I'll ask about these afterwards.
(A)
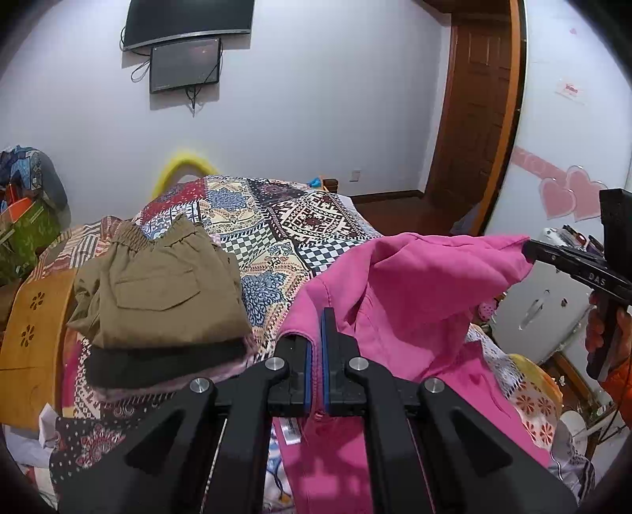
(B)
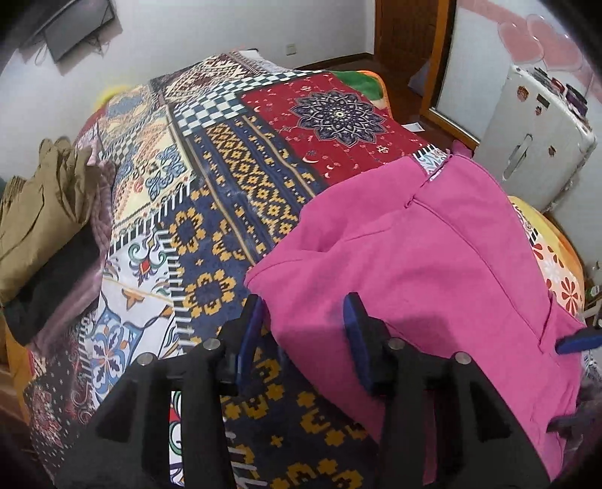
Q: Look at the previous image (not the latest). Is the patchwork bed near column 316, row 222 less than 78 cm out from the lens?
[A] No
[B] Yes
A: [B]
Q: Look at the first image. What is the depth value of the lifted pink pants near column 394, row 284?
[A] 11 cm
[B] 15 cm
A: [B]
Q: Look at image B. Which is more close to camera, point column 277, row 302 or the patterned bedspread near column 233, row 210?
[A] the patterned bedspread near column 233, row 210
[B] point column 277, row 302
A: [B]
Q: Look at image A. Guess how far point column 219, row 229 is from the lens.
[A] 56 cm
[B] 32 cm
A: [A]
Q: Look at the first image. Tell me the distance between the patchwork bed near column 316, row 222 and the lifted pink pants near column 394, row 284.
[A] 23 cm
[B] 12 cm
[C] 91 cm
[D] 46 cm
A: [D]
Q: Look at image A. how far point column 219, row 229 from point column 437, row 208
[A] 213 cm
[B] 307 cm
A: [A]
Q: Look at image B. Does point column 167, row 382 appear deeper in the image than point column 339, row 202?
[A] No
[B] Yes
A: [A]
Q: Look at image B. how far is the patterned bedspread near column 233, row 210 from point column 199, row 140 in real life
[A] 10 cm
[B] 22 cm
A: [A]
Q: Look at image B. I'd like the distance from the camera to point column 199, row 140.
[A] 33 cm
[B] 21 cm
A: [B]
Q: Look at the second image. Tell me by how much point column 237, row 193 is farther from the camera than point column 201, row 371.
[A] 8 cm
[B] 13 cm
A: [B]
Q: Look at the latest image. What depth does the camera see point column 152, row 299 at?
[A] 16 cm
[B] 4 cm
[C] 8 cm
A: [A]
